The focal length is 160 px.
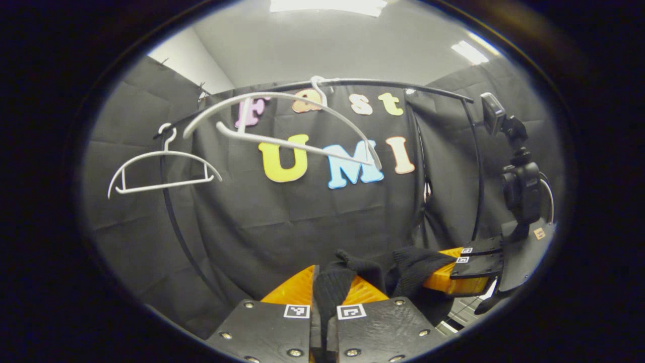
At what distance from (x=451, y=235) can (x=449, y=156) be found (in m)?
0.64

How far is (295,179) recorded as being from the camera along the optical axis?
99.3 centimetres

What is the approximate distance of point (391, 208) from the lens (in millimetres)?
1010

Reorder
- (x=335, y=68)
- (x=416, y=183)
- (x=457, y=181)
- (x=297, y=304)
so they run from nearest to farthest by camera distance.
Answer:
(x=297, y=304), (x=457, y=181), (x=416, y=183), (x=335, y=68)

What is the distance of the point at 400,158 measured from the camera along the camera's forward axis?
1.07m

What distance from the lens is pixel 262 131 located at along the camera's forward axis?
1.02m

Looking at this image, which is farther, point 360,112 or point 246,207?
point 360,112

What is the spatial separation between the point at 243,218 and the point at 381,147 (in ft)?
3.53

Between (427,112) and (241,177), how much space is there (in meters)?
1.54

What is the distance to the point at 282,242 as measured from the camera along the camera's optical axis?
2.928 feet

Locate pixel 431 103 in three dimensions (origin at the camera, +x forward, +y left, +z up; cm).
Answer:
(101.6, -97.6, 82.3)

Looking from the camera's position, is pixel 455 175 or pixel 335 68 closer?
pixel 455 175

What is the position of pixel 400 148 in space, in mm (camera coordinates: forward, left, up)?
(1077, -589, 303)

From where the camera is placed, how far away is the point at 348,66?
6.163ft

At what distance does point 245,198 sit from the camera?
2.997 feet

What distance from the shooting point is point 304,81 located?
29.0 centimetres

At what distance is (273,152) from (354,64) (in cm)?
221.2

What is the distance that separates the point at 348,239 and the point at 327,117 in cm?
96.4

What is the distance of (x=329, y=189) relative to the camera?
0.99 meters

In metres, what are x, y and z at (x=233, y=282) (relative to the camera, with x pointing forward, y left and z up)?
(0.787, 0.611, -0.767)

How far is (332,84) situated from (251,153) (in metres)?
0.84

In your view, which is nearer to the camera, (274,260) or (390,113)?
(274,260)

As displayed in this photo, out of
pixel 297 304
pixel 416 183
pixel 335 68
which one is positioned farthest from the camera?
pixel 335 68
